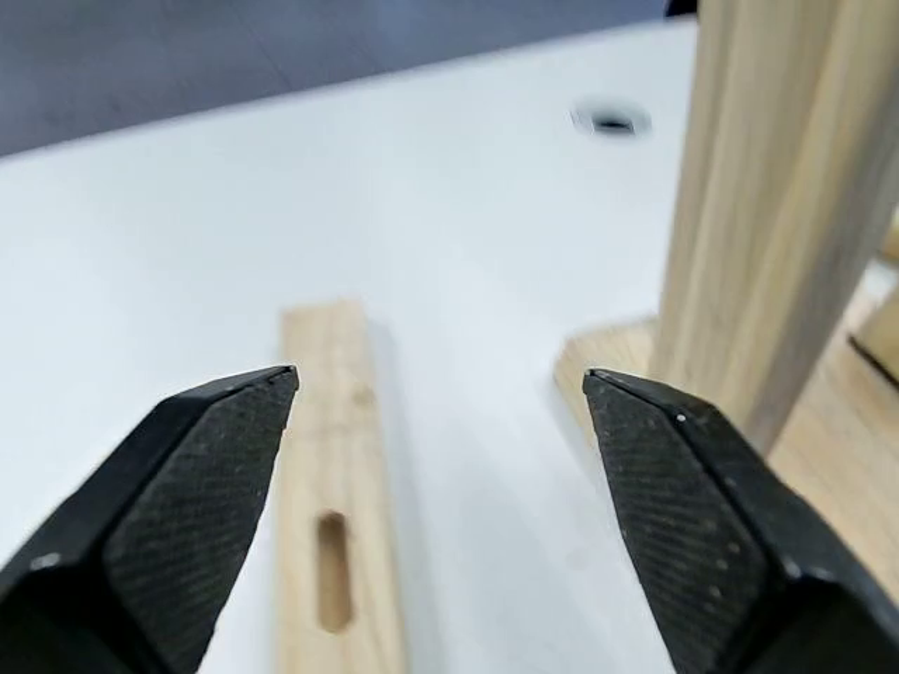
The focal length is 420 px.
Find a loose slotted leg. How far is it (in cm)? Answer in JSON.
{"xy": [335, 534], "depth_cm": 13.6}
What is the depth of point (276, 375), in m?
0.091
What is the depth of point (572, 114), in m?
0.327
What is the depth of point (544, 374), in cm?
18.0
